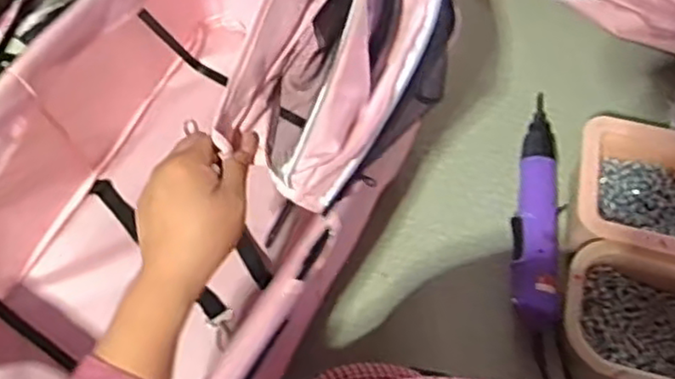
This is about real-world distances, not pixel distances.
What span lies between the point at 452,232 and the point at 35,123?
1.532 feet

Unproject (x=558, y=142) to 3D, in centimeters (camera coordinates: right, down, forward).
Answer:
(26.2, -5.9, 84.6)

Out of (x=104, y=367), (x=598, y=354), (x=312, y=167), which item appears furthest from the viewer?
(x=598, y=354)

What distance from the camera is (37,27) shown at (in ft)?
2.03

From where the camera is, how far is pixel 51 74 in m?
0.64

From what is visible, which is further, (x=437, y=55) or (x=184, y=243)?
(x=437, y=55)

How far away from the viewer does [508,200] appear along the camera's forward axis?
79.8 cm

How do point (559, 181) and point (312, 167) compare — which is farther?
point (559, 181)

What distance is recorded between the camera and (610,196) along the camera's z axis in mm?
768

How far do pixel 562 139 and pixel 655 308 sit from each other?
0.702 ft

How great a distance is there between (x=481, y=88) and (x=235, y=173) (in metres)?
0.48

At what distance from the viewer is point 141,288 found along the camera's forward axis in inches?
17.68

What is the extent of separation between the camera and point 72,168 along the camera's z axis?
747mm

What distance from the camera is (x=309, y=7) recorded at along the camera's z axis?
489 mm

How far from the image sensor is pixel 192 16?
84.8cm

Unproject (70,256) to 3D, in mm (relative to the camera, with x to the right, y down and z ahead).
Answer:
(-298, 74, 738)

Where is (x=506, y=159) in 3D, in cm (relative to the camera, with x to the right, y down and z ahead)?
(19.5, -3.7, 81.9)

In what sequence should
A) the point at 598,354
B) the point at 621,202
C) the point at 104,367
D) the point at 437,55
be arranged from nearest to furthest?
1. the point at 104,367
2. the point at 437,55
3. the point at 598,354
4. the point at 621,202

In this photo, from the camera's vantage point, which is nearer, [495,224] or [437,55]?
[437,55]

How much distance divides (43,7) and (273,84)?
28.5 cm

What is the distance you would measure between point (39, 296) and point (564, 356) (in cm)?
56.0

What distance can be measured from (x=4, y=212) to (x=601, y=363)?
601mm

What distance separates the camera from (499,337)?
74.1 centimetres
